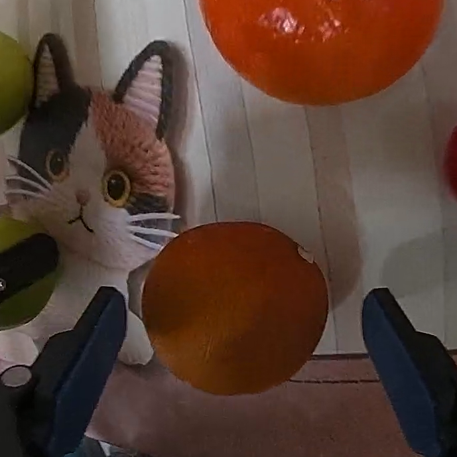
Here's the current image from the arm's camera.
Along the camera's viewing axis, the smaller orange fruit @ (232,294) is 0.102 meters out.
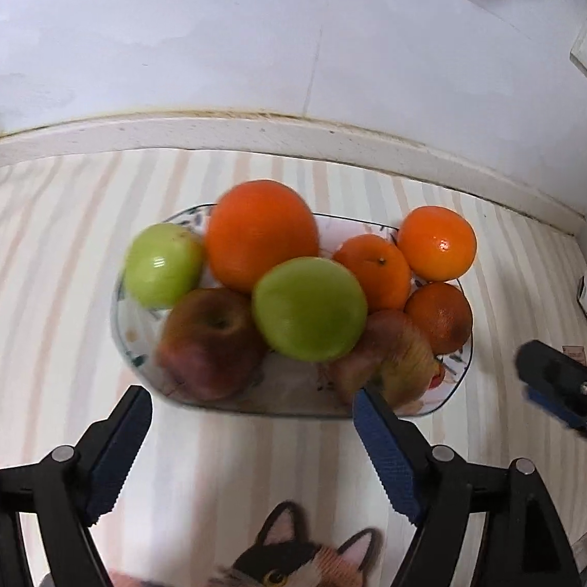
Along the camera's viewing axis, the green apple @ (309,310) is 0.140 meters out.
